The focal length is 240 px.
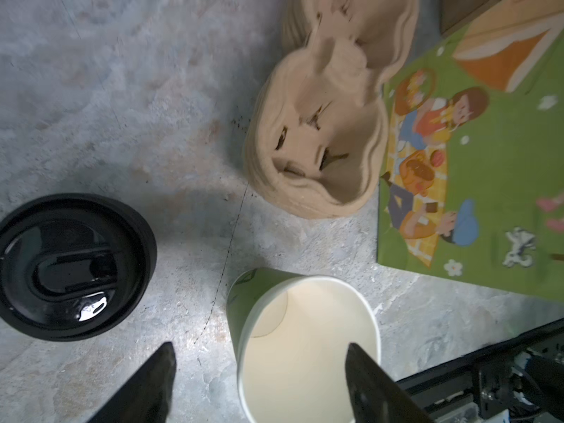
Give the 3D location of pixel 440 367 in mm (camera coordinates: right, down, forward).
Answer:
(205, 191, 327)

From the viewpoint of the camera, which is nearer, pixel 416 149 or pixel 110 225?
pixel 110 225

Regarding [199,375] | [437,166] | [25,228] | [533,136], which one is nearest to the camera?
[25,228]

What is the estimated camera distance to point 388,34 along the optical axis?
21.7cm

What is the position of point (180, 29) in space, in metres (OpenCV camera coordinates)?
(-0.093, -0.156, 0.212)

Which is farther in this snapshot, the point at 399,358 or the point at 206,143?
the point at 399,358

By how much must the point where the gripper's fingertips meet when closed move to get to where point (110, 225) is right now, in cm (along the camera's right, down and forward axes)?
(-10.4, -4.5, 5.4)

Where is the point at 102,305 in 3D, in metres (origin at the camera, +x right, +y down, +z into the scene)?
(-0.112, 0.055, 0.136)

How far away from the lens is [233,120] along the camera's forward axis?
22.8cm

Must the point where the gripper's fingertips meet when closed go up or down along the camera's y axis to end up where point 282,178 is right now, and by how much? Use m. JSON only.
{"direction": "up", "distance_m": 0.074}

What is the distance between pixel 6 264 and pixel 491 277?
327mm

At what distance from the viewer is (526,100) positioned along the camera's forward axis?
186 millimetres

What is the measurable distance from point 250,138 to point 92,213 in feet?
0.38

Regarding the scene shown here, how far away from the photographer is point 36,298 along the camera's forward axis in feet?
0.41

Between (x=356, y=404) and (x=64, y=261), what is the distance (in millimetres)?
169

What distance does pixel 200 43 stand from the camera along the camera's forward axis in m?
0.22

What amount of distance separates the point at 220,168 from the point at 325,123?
0.10m

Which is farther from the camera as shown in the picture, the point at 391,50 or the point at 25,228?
the point at 391,50

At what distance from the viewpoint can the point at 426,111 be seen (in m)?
0.25

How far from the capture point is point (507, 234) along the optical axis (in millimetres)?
189

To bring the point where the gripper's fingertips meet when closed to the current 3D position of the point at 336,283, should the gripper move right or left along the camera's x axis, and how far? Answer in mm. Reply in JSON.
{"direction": "right", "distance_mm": 41}

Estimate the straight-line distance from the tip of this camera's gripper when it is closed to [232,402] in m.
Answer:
0.17

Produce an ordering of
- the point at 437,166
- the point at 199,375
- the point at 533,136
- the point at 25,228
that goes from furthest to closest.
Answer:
1. the point at 437,166
2. the point at 199,375
3. the point at 533,136
4. the point at 25,228

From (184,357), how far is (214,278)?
68 mm

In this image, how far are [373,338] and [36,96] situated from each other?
288 millimetres

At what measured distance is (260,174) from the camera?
0.17m

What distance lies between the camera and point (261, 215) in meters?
0.24
